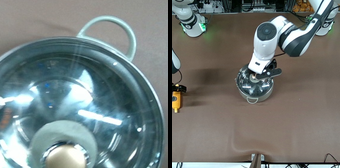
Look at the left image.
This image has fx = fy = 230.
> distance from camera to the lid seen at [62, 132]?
220 mm.
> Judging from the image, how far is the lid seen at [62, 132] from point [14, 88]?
110 mm.
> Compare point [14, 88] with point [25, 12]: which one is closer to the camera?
Point [14, 88].
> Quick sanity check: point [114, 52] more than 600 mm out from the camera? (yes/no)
No.
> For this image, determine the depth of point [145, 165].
305 mm.
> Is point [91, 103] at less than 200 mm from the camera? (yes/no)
No.
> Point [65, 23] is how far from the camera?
384 mm.
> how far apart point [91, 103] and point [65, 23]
137 mm.
